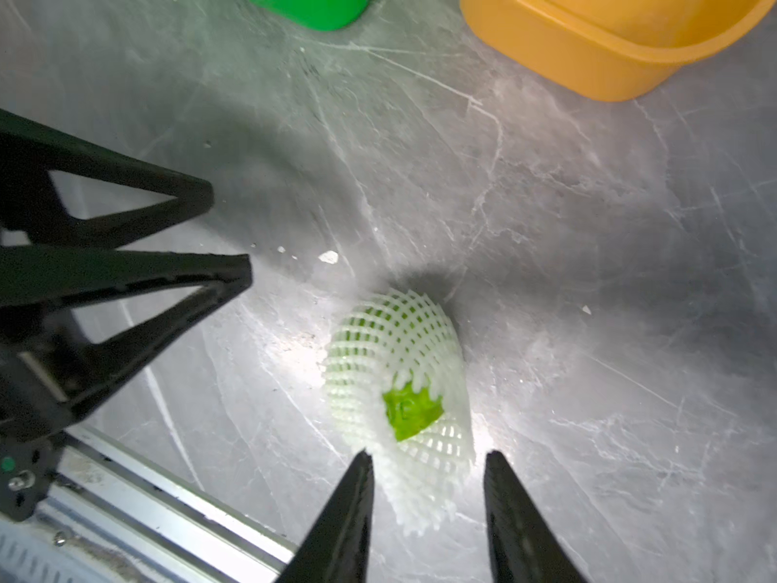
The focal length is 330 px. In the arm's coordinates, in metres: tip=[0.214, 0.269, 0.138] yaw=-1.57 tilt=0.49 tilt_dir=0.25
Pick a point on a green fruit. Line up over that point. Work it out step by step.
Green fruit: at (413, 409)
Spot straight below the gripper: (439, 388)
Offset right in the image: about -0.013 m
Offset up in the image: about -0.008 m
Image right, in the arm's axes = (cos(yaw), sin(yaw)) = (cos(-1.57), sin(-1.57)) = (0.001, -1.000)
Image up, in the arm's axes = (-sin(yaw), cos(yaw)) = (1.000, 0.001)
Move = offset right * image right + offset up * image up = -0.013 * (0.001, -1.000) + (-0.008) * (1.000, 0.001) = (-0.008, 0.013) m
New position = tip + move = (0.214, 0.269) + (-0.008, 0.013) = (0.206, 0.282) m
Distance to move = sqrt((-0.008)^2 + 0.013^2) = 0.015 m
Lined up before moving (within 0.02 m)? 0.015 < 0.02, so yes
